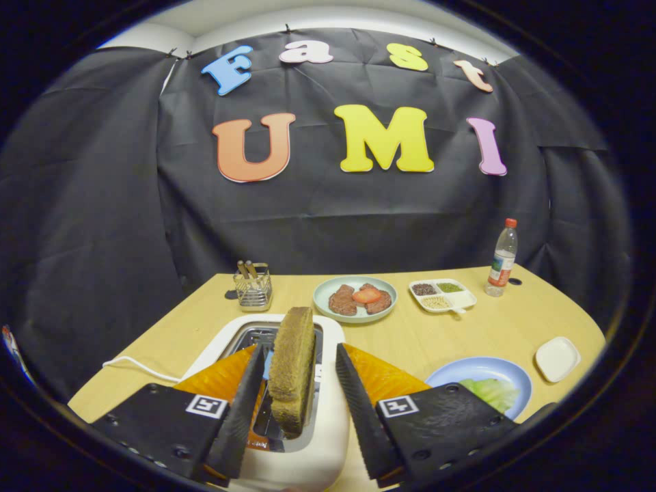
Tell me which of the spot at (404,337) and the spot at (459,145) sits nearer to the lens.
the spot at (404,337)
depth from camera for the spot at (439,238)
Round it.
0.78 m
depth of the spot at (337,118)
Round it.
0.68 m
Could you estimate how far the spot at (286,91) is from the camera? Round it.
0.64 m
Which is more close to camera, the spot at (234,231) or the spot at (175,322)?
the spot at (175,322)
